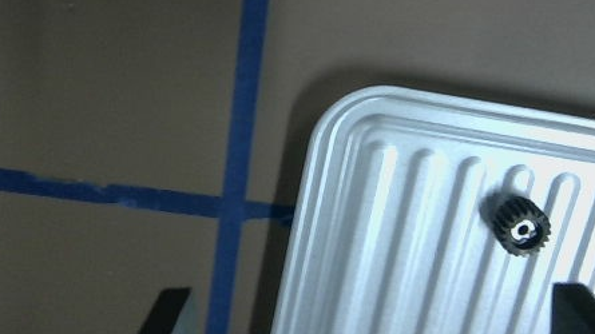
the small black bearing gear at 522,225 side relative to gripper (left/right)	Right.
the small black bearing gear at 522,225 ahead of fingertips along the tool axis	90 mm.
